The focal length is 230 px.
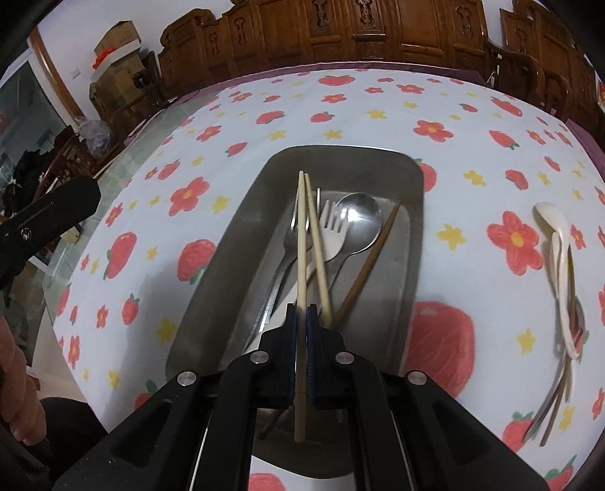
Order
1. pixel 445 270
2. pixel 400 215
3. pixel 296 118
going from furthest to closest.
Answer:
pixel 296 118 > pixel 400 215 > pixel 445 270

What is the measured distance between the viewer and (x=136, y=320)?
19.9 centimetres

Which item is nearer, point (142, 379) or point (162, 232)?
point (142, 379)

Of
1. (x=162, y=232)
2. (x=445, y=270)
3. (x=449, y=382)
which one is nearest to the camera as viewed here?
(x=449, y=382)

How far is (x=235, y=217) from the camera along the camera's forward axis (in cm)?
15.5

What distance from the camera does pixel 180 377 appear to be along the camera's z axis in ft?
0.209

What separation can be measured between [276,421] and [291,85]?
1.894 feet

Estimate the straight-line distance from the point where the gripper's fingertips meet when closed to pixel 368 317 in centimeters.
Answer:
5.1

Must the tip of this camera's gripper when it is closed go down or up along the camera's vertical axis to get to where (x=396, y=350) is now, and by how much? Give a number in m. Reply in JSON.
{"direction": "down", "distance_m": 0.026}

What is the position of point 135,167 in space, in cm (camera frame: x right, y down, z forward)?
(-40.3, -21.2, 43.1)

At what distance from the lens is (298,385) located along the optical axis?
110 mm

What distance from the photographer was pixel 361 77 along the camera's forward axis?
384 millimetres

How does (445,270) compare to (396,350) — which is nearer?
(396,350)

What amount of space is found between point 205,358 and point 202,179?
0.244 m

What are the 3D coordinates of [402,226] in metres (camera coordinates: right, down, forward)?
(0.084, -0.024, 0.180)

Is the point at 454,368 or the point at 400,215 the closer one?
the point at 454,368

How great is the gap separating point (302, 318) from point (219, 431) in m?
0.081

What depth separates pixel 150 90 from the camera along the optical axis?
43.89 inches

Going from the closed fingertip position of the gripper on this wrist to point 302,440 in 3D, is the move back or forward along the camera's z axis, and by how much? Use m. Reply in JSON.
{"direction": "back", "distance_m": 0.034}

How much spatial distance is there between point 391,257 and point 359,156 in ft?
0.275

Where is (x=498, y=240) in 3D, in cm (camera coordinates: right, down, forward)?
(17.5, -1.3, 15.2)

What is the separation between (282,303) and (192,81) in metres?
1.777

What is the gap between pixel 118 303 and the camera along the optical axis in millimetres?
218

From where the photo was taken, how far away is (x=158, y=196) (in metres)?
0.309

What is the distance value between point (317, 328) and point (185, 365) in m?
0.091

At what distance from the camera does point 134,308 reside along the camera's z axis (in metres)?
0.208

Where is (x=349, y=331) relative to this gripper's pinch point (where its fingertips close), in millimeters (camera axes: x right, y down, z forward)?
(32, 16, 21)
